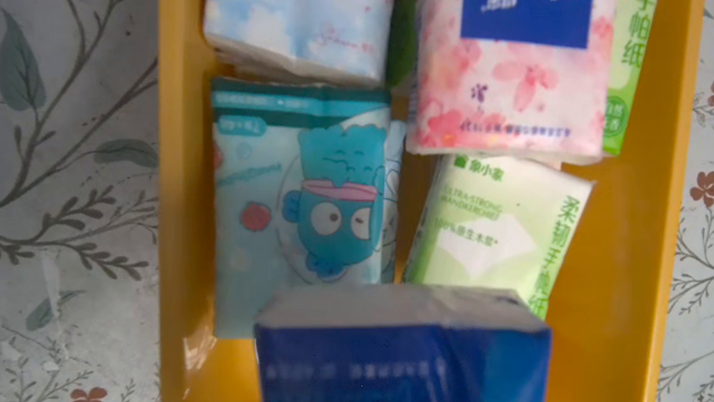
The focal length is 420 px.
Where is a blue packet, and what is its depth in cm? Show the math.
Pixel: (306, 178)
Edges: (215, 208), (394, 206)
Span in the image = √((394 - 215)² + (208 - 206)²) = 179 px
Actual span ≈ 5.2 cm
Depth = focal length × actual span / span in the image = 420 × 5.2 / 179 = 12.2 cm
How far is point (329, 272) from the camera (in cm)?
12.7
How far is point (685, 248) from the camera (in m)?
0.226
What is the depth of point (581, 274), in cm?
16.3
